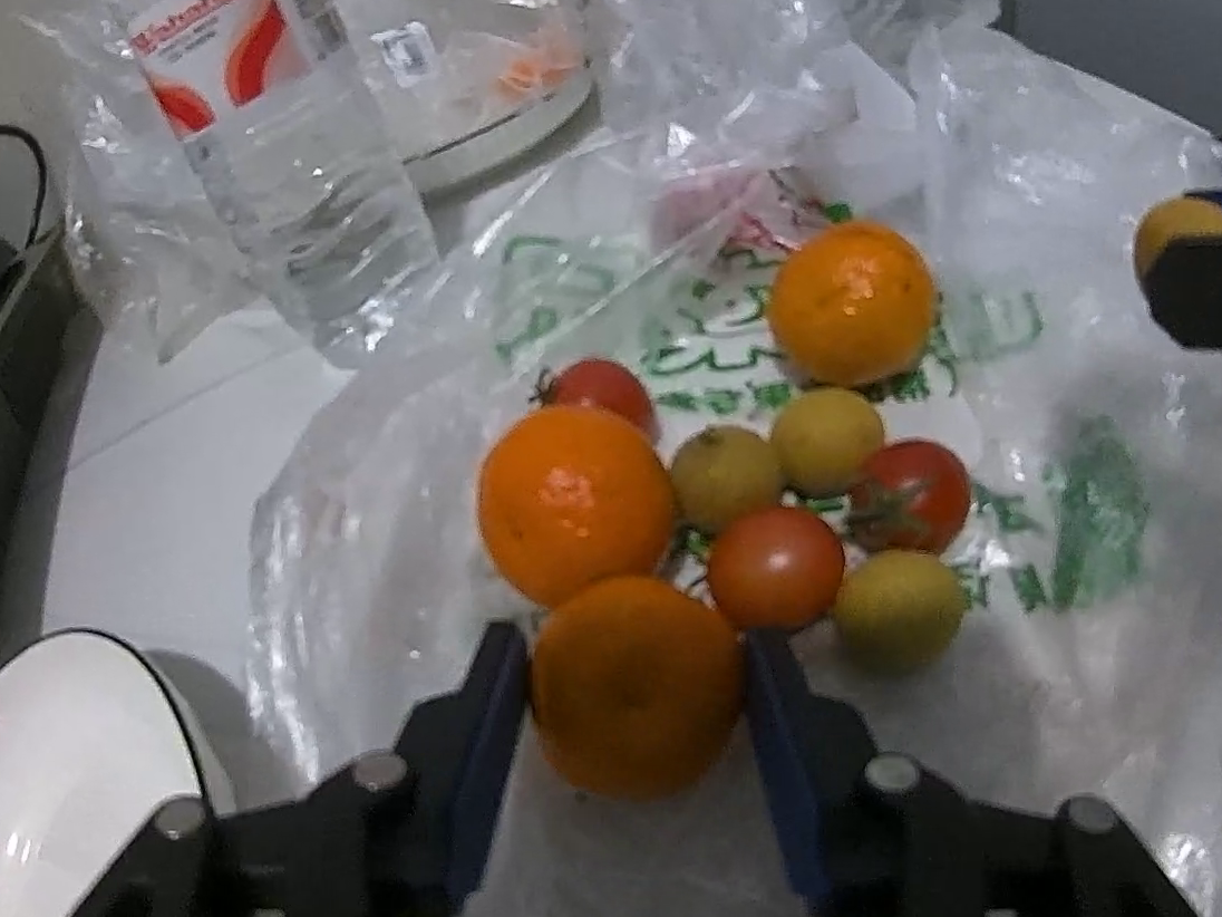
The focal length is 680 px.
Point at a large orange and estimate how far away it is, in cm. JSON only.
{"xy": [575, 491], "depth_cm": 13.2}
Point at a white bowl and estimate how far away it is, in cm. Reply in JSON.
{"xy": [79, 737], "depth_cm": 14.7}
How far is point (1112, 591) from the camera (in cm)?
12.5
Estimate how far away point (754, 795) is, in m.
0.12
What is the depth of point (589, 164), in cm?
18.7
